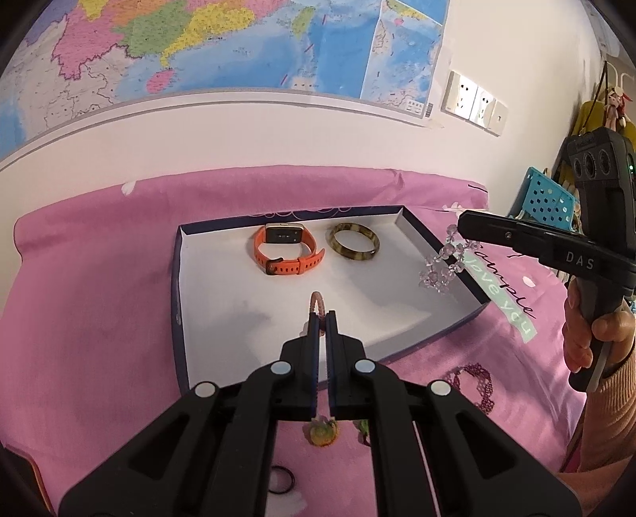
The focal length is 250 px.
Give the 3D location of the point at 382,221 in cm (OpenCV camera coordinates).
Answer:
(8.9, -5.0, 34.0)

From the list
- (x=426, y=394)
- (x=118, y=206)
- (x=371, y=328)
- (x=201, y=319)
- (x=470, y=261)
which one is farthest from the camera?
(x=470, y=261)

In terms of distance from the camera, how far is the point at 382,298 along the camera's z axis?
0.792 ft

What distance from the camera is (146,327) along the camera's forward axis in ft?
0.548

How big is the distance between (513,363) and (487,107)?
510 millimetres

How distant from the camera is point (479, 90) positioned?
0.335 m

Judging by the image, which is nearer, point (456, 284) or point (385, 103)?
point (456, 284)

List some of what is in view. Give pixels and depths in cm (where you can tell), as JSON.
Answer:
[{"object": "black ring", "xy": [281, 479]}, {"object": "small orange charm", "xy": [322, 433], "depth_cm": 13.4}, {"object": "dark purple chain", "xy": [475, 381]}, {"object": "clear purple bead bracelet", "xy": [443, 266]}, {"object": "shallow white box", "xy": [223, 302], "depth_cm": 20.3}, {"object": "blue basket", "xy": [545, 203]}]

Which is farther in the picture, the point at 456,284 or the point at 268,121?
the point at 268,121

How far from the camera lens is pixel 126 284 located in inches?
7.56

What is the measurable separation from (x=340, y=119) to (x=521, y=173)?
29.17 inches

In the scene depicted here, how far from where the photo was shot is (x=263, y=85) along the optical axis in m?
0.250

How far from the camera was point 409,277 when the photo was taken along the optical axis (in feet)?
0.890

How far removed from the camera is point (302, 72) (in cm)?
25.3

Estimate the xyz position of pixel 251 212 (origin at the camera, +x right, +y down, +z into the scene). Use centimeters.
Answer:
(-10.0, -6.4, 33.9)

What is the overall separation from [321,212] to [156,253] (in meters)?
0.203

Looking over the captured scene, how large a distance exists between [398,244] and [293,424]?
0.253 m

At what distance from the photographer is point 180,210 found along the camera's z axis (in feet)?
0.959
